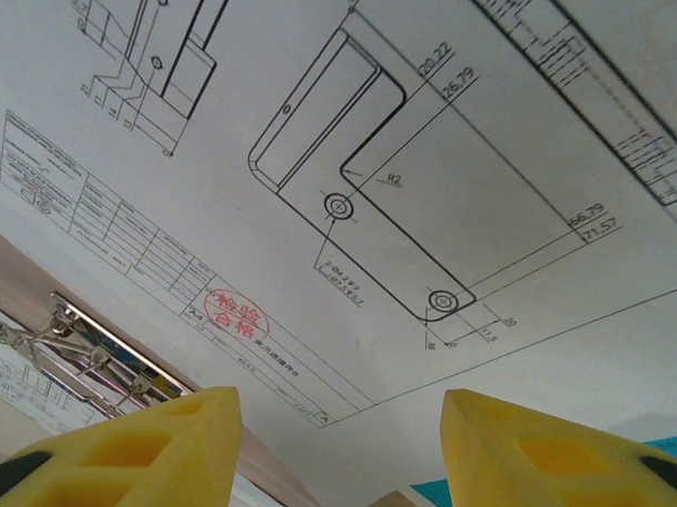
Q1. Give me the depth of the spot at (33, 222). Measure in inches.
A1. roughly 6.3 inches

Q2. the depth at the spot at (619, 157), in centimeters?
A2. roughly 7.3 centimeters

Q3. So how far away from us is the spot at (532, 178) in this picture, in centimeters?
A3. roughly 8.1 centimeters

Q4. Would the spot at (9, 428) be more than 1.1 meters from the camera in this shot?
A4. nope

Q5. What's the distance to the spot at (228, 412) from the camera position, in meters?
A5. roughly 0.085 meters

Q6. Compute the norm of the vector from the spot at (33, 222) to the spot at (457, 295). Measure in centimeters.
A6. roughly 15.5 centimeters

